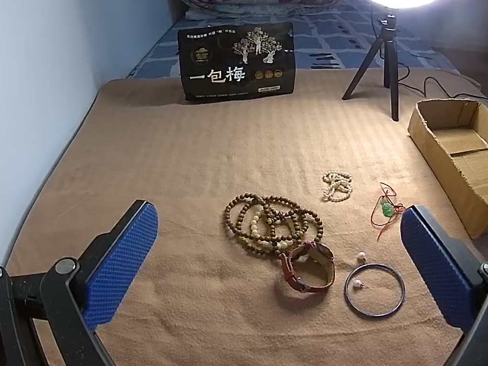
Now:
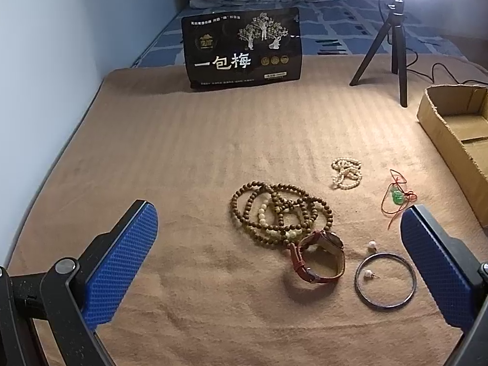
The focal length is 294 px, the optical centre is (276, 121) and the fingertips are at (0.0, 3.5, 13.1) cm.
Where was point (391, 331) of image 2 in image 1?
[379, 339]
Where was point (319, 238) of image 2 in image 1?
[309, 249]
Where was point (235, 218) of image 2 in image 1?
[227, 229]
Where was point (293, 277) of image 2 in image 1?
[283, 286]
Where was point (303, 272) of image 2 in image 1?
[294, 282]
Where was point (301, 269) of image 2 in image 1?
[292, 278]
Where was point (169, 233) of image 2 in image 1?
[163, 241]
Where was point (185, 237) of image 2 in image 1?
[178, 246]
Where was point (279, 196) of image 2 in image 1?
[271, 208]
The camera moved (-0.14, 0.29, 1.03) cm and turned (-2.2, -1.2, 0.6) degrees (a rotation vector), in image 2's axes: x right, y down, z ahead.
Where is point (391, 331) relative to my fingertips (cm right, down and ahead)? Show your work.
In image 1: (379, 339)
Lens distortion: too large to triangulate
Depth ~ 22.0 cm
Right of the camera ~ 11.4 cm
Down from the camera ~ 20.9 cm
From the fingertips = (right, down, depth) - fingertips = (11.4, 20.9, 22.0) - (0.0, 3.5, 13.1) = (11.4, 17.4, 8.9) cm
Would the fingertips close on that exact spot? no
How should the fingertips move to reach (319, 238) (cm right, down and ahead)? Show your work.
In image 1: (309, 249)
Lens distortion: small
Corrected for the turn = (309, 249) rotated by (2.2, 1.2, -0.6) degrees = (316, 236)
Disparity in x = 316 - 319 = -3 px, too small to triangulate
Depth ~ 30.2 cm
Right of the camera ~ 4.7 cm
Down from the camera ~ 12.9 cm
From the fingertips = (right, down, depth) - fingertips = (4.7, 12.9, 30.2) - (0.0, 3.5, 13.1) = (4.7, 9.4, 17.1) cm
Would the fingertips close on that exact spot? no
